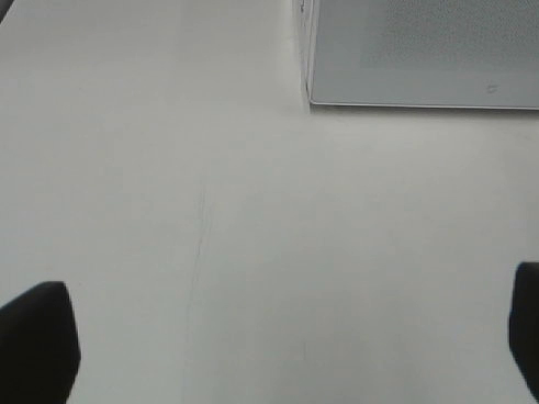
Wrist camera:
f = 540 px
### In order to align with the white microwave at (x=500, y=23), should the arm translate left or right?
right

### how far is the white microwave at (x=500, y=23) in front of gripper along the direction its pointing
0.372 m

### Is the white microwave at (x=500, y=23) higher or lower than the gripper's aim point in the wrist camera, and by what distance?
up: 0.031 m

